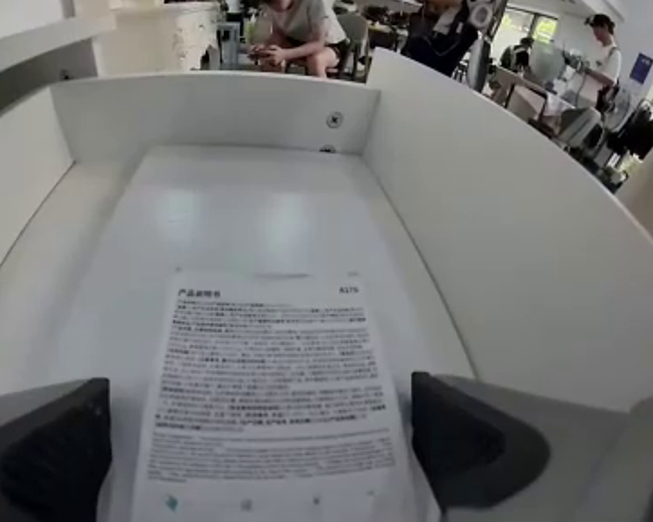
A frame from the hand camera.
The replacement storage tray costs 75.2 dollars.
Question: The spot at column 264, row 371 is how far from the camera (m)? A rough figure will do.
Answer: 0.10

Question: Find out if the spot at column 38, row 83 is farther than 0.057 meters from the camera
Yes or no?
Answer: yes

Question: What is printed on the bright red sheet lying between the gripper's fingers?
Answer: The sheet is white rather than red, and it is printed with lines of dark text.

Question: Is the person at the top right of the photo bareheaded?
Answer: No, that person is wearing a dark cap.

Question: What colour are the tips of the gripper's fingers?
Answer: Black

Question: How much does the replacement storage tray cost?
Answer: The replacement storage tray costs 75.2 dollars.

